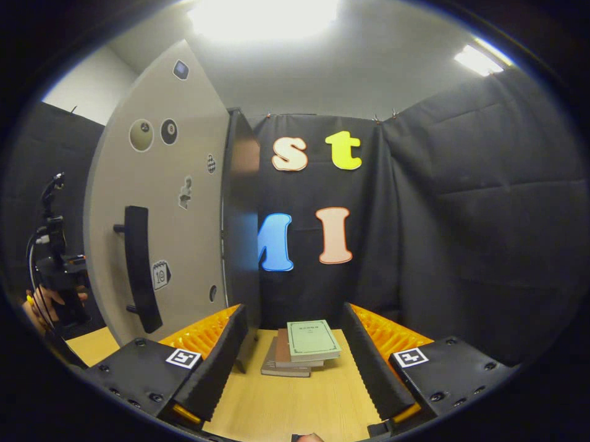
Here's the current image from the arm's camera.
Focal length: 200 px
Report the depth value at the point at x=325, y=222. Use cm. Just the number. 84.8
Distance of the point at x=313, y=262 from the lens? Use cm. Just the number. 82.9
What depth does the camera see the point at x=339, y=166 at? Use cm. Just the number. 88.6
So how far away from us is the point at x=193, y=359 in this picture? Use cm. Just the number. 5.6
